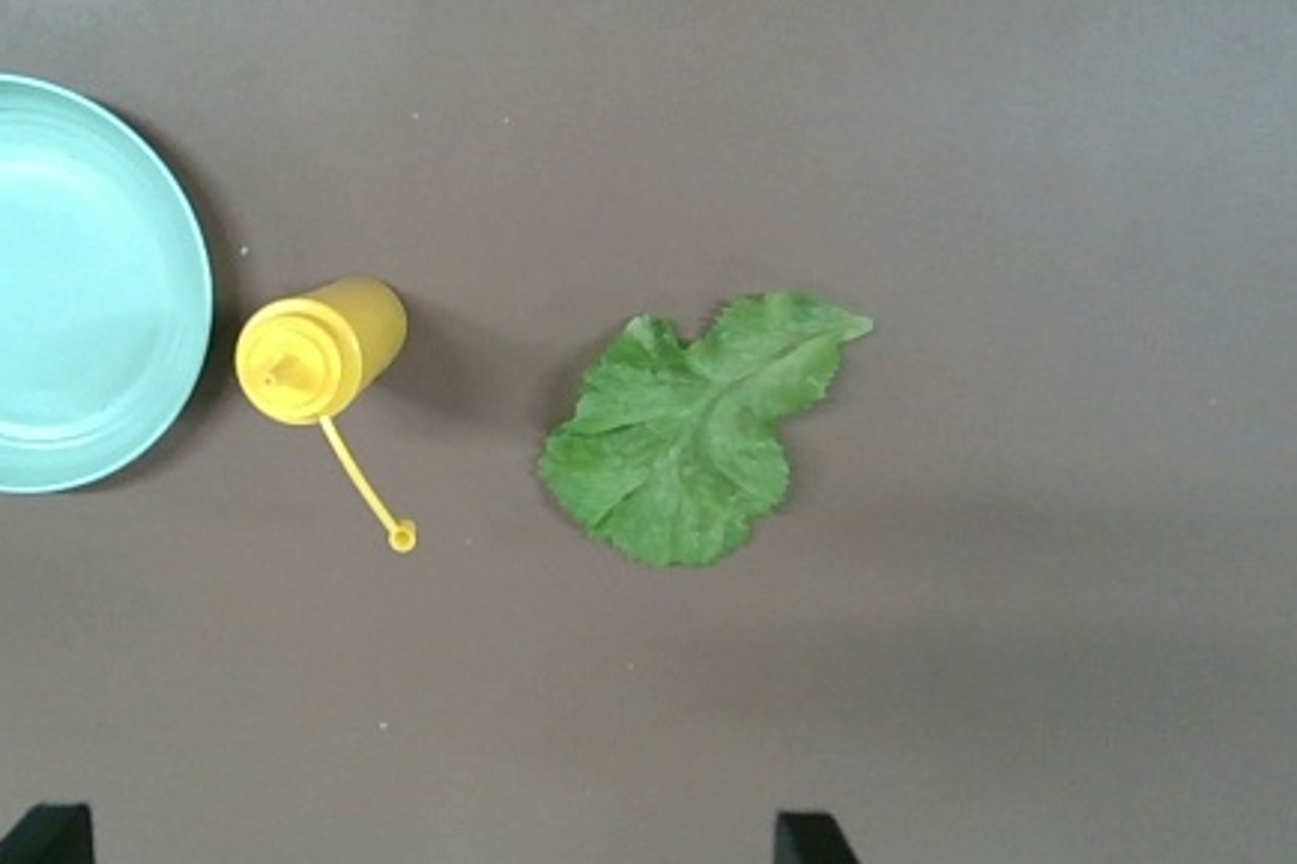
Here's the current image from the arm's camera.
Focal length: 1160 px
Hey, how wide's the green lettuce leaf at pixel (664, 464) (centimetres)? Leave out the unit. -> 10.0
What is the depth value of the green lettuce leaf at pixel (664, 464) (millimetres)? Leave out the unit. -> 566
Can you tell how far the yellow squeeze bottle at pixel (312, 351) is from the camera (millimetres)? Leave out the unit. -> 418
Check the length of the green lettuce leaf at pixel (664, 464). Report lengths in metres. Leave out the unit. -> 0.141
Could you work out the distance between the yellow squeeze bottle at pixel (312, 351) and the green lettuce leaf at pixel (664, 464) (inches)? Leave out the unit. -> 8.4
